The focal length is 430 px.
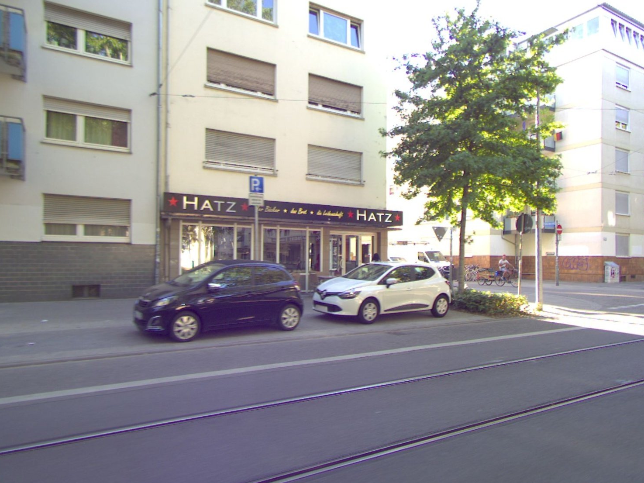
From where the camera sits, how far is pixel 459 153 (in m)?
12.2

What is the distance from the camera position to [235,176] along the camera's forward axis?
15.5 metres

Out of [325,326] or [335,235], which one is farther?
[335,235]

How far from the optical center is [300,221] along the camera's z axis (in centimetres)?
1640

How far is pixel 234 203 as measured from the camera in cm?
1488

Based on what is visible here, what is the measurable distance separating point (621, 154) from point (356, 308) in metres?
29.5

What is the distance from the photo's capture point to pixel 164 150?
14064 millimetres

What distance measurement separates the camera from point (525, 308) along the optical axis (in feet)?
44.0

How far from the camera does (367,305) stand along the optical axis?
34.5 ft

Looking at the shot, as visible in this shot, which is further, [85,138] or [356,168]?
[356,168]

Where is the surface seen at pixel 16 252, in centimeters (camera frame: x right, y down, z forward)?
(-875, 30, 1188)

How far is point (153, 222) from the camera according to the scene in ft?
45.7

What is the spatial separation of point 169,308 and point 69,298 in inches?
249

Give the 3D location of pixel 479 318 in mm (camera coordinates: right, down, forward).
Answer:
(4050, 1920, 11259)

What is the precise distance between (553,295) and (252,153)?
1306cm

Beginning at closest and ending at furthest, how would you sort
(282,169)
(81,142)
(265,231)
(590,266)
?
(81,142) → (282,169) → (265,231) → (590,266)

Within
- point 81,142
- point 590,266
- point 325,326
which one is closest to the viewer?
point 325,326

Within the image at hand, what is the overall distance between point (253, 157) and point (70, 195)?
246 inches

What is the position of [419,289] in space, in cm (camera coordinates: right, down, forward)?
(258, 123, 1157)

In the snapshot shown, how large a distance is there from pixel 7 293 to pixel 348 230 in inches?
480

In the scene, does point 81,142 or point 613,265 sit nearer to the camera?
point 81,142

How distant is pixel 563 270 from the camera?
30.5 meters

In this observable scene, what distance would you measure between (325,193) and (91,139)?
28.2ft
